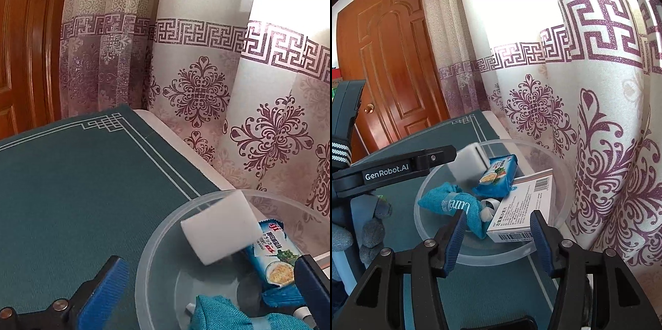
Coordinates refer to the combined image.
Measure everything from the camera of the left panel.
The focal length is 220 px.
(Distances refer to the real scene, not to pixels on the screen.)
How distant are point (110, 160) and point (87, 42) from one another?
10.94 inches

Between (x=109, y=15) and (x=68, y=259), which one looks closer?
(x=68, y=259)

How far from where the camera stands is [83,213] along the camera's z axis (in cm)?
22.5

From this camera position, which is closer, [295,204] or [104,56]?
[295,204]

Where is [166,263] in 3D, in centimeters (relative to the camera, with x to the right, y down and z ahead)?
(-0.1, 7.8, 16.6)

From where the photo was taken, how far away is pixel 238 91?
0.238 meters

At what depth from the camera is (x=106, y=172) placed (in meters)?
0.282

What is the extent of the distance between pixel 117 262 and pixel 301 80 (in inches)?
10.73

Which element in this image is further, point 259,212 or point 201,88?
point 201,88

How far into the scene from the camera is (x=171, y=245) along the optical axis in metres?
0.175

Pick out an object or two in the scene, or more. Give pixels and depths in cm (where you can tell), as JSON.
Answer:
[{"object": "clear plastic bowl", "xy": [153, 266]}, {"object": "white foam block", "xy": [218, 230], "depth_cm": 16.5}, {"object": "blue snack packet", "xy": [278, 262], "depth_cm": 14.9}, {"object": "teal table mat", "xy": [29, 194], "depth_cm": 24.1}]

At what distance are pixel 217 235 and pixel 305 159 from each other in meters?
0.201

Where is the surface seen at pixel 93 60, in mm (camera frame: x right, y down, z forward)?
(-160, -222, 423)

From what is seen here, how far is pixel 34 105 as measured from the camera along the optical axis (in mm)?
734

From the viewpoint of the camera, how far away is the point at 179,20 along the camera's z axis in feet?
1.057

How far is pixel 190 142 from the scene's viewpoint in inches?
17.60

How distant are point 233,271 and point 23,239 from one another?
0.700ft

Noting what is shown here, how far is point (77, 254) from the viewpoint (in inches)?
7.27
